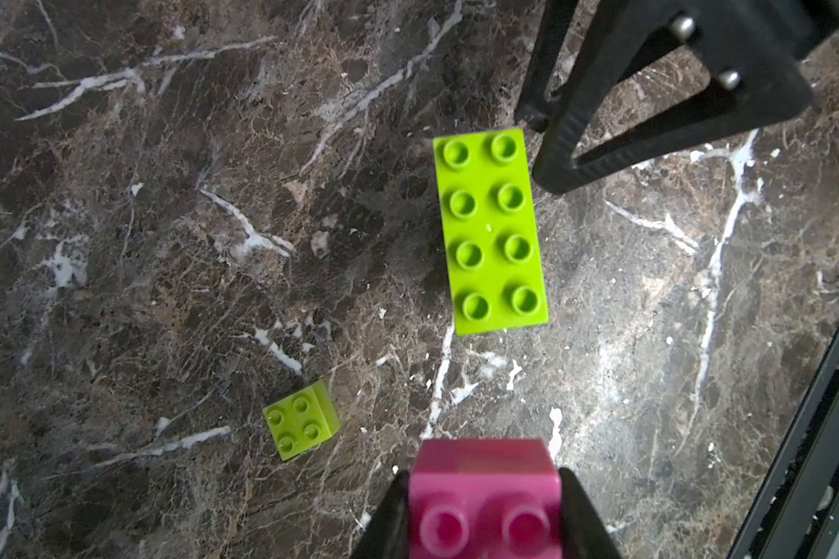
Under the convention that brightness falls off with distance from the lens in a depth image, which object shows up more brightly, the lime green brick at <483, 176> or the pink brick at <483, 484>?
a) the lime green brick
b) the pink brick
b
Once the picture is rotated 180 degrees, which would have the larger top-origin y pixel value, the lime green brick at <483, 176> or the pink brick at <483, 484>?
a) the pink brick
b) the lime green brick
b
